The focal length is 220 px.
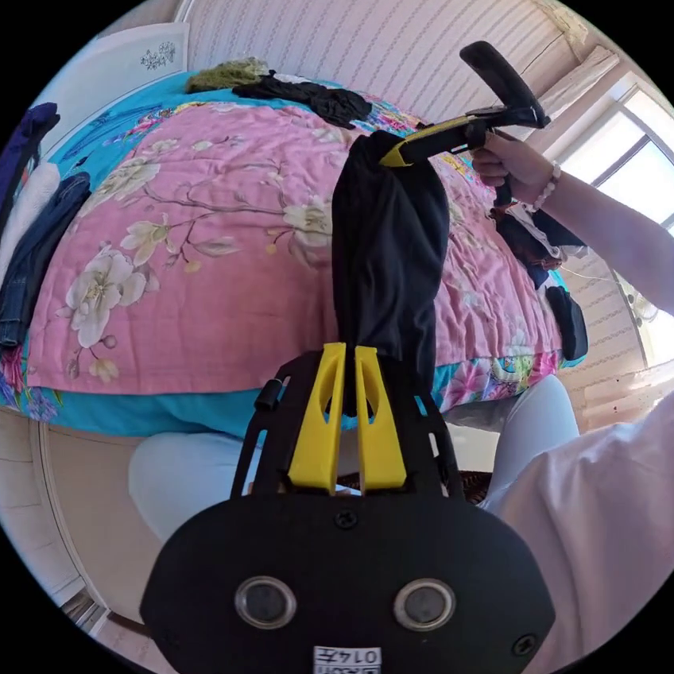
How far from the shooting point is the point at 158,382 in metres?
0.20

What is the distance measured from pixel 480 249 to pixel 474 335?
0.29 meters

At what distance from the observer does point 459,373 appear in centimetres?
34.8

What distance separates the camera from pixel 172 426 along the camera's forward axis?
0.731ft

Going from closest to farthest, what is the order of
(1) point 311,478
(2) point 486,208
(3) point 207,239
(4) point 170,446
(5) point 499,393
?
(1) point 311,478, (4) point 170,446, (3) point 207,239, (5) point 499,393, (2) point 486,208

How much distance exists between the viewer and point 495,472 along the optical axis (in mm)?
327

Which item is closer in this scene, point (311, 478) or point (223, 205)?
point (311, 478)

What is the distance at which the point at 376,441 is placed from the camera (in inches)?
2.75

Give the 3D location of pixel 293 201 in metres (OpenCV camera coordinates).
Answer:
(-0.072, -0.215, 0.319)

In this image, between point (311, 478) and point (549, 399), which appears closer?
point (311, 478)

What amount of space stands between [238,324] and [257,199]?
20.7 centimetres

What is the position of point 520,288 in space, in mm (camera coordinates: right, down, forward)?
(507, -142, 487)

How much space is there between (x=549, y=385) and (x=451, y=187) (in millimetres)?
694

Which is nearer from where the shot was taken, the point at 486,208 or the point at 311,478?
the point at 311,478

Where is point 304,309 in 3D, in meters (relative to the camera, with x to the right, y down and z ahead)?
(-0.039, -0.033, 0.265)

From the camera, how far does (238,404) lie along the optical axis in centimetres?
23.2

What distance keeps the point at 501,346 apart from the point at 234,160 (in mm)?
658

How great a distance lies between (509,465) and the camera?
0.30 metres

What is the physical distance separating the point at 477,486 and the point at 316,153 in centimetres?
83.3

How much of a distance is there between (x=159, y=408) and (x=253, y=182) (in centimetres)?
35.3

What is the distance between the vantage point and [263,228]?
28.8cm

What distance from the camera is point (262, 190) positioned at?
30.5cm

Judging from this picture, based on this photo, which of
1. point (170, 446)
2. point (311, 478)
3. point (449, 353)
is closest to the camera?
point (311, 478)
